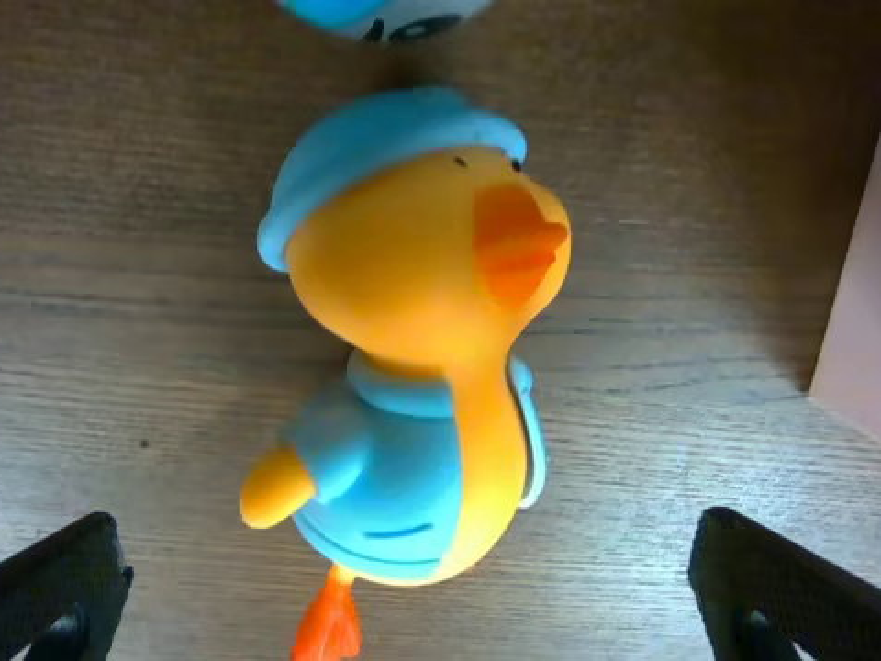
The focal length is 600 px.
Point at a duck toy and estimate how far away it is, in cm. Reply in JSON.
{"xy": [415, 235], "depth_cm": 9.5}
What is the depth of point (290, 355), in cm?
15.4
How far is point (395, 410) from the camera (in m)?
0.108
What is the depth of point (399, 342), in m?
0.102
